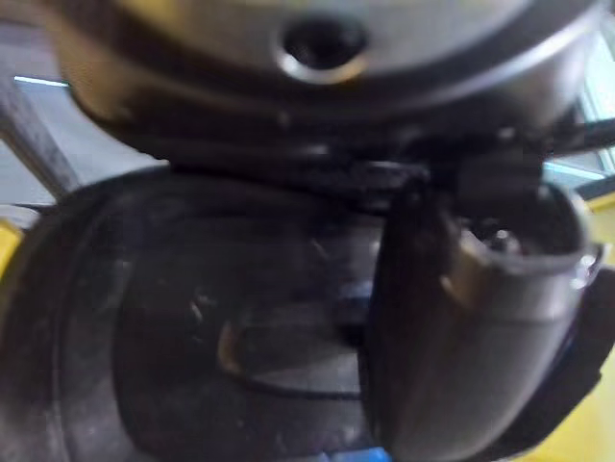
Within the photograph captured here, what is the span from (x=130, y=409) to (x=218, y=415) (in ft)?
0.076

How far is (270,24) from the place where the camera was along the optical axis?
0.040 m

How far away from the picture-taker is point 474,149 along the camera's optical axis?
0.168 feet

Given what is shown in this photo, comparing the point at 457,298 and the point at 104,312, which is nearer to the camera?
the point at 457,298

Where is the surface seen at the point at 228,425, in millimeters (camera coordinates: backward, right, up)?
(-84, -27, -52)

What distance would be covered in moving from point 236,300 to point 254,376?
0.023 meters

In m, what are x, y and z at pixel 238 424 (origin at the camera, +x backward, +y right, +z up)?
(-0.084, -0.024, -0.052)

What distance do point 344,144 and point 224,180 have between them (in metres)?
0.031

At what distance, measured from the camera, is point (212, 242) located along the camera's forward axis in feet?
0.253

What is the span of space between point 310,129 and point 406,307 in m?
0.038

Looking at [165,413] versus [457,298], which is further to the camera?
[165,413]

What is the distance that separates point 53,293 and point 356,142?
0.076 metres

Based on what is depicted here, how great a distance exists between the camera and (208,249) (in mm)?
77

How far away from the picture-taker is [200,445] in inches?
3.26

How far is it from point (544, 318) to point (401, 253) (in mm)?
25

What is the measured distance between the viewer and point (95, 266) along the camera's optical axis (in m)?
0.070

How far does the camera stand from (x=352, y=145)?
5.4 cm

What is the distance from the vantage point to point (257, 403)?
8.4 centimetres

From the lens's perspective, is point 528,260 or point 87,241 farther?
point 87,241

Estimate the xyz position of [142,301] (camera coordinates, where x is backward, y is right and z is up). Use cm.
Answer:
(-7.6, -4.7, -1.5)

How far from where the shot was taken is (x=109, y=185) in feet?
0.217
